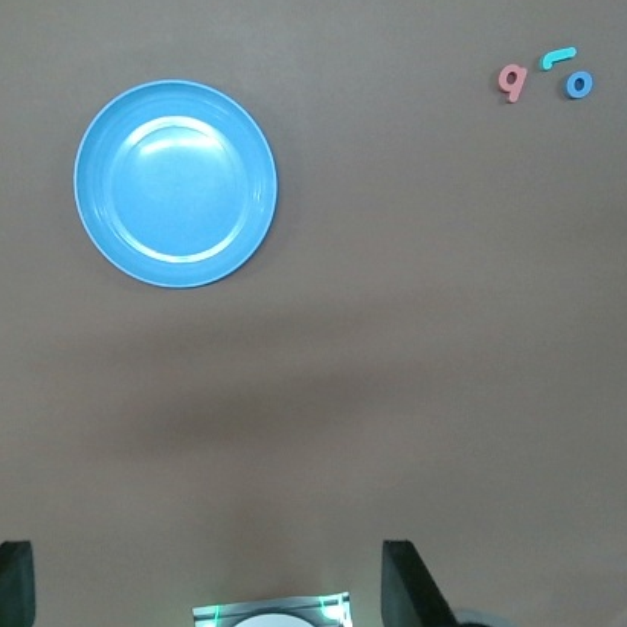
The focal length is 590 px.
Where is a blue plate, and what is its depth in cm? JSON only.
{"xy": [176, 171], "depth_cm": 59.0}
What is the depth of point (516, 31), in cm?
56.6
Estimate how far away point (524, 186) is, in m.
0.605
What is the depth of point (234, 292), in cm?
62.7
